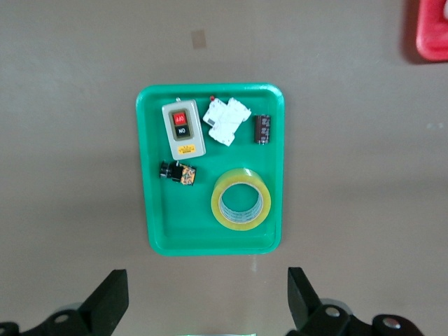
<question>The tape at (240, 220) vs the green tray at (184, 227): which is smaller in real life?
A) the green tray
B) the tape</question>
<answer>B</answer>
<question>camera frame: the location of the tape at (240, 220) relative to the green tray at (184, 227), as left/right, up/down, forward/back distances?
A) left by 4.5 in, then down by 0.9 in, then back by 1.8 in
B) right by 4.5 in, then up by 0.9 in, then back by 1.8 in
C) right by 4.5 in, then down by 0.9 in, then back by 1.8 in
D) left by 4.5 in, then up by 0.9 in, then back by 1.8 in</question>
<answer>B</answer>
